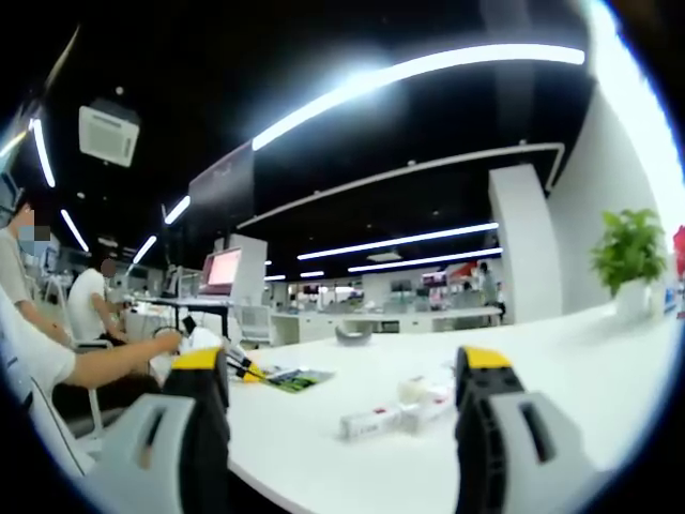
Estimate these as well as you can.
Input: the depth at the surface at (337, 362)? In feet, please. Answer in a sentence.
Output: The surface at (337, 362) lies at roughly 2.0 feet from the camera.
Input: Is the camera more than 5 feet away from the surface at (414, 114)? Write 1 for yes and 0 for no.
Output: 1
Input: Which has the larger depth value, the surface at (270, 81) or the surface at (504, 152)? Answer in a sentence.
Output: Seen from the camera, of the surface at (270, 81) and the surface at (504, 152) the further one is the surface at (504, 152).
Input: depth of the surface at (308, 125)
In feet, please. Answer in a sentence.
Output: The estimated depth of the surface at (308, 125) from the camera is 7.7 feet.
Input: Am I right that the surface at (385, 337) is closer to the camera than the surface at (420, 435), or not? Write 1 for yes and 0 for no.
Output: 0
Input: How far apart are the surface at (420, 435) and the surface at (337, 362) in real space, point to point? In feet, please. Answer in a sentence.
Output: The surface at (420, 435) and the surface at (337, 362) sit about 1.5 feet from each other.
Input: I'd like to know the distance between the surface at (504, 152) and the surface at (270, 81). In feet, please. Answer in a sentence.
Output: The Euclidean distance from the surface at (504, 152) to the surface at (270, 81) measures 9.2 feet.
